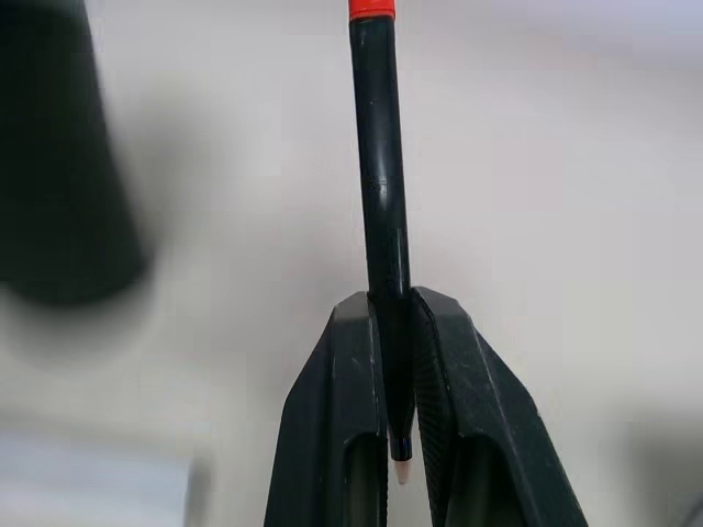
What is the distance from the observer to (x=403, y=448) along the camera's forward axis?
3.71 inches

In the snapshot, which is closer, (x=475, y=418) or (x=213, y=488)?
(x=475, y=418)

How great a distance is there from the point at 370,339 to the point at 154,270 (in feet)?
0.528

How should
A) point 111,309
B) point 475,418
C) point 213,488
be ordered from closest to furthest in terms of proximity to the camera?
point 475,418 < point 213,488 < point 111,309

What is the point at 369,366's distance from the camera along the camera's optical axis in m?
0.068

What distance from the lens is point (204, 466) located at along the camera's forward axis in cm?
14.9

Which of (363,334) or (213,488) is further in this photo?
(213,488)

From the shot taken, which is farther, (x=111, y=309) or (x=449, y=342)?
(x=111, y=309)

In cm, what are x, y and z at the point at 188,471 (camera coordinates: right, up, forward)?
(-5.6, -7.2, 14.7)

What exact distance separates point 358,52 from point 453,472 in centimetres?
8.1

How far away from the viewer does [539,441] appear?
5.9 centimetres

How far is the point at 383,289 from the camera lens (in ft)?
0.308

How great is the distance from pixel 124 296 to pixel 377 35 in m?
0.158

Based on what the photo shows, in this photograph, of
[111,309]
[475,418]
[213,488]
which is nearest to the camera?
[475,418]

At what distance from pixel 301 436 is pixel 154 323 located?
0.146 metres

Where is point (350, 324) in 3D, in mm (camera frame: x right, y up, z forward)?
(0, -11, 79)

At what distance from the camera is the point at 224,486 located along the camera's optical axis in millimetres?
146

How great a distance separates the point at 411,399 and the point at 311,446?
0.039 metres

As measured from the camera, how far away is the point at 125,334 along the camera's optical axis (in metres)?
0.181

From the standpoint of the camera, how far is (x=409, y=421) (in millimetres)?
94

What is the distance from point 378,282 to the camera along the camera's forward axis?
9.4cm

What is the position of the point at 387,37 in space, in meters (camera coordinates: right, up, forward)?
(0.007, 0.047, 0.090)

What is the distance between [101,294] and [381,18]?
0.155 m
